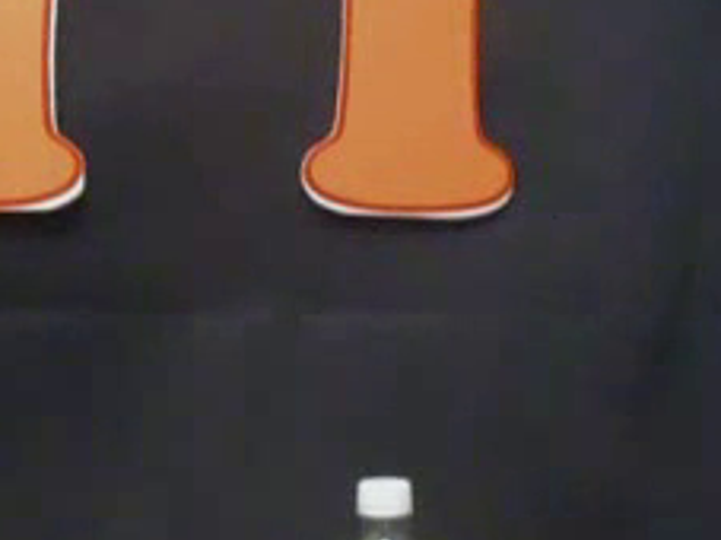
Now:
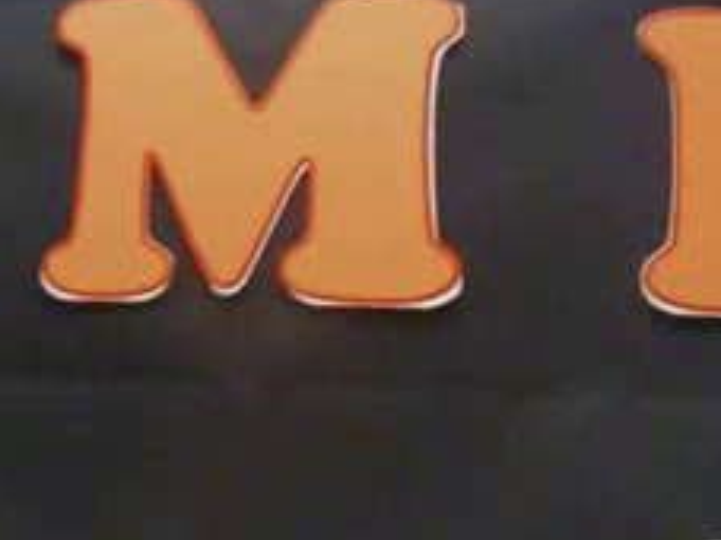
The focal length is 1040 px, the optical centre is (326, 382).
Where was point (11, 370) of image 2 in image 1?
out of view
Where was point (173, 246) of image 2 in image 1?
out of view
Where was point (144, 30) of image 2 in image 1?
out of view
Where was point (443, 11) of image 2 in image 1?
out of view
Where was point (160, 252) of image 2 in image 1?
out of view
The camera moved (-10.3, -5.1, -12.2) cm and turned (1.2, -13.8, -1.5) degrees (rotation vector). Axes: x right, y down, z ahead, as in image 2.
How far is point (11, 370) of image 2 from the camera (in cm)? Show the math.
In image 1: out of view, so can't triangulate
Depth ≈ 85.6 cm
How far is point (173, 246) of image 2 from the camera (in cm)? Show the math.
In image 1: out of view, so can't triangulate
Depth ≈ 84.5 cm
